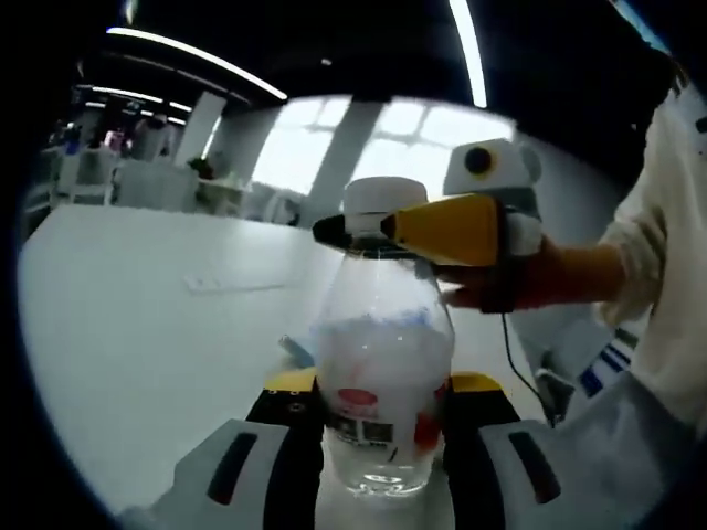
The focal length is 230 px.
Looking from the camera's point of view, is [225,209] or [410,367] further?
[225,209]

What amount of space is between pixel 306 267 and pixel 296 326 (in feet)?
1.034

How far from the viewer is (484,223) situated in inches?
2.85

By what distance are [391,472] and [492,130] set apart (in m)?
2.992

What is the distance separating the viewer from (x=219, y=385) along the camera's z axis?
169mm

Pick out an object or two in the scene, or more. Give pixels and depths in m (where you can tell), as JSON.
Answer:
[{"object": "clear plastic bottle", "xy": [381, 353]}, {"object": "white cap", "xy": [383, 197], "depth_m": 0.066}, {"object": "white table", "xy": [144, 331]}, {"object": "flat white strip", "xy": [227, 284], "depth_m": 0.355}]

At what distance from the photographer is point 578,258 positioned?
0.505ft

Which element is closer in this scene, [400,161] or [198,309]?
[198,309]

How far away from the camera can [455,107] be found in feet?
7.448

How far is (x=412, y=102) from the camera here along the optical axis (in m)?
2.492

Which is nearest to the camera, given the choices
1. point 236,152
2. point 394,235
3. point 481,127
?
point 394,235

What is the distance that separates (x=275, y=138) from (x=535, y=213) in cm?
455.1

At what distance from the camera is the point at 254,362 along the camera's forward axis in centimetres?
22.5

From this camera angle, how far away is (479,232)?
0.236 feet

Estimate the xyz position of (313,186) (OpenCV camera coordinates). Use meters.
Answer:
(-0.907, -1.239, 3.140)

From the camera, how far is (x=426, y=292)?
76 mm

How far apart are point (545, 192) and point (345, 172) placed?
2.481 m

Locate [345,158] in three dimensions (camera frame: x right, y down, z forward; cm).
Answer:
(-42.1, -154.8, 291.8)
